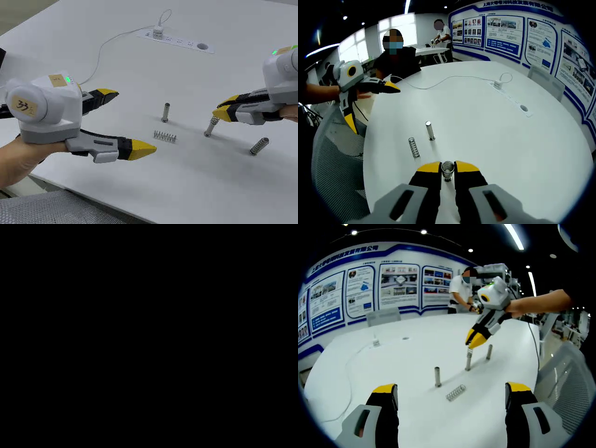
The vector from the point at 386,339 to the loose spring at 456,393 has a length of 50 centimeters.
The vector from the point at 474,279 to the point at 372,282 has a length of 192 centimeters.
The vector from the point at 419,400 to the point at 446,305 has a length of 277 centimeters.
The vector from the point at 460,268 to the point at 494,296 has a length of 318 centimeters.
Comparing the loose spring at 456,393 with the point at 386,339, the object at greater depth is the point at 386,339.
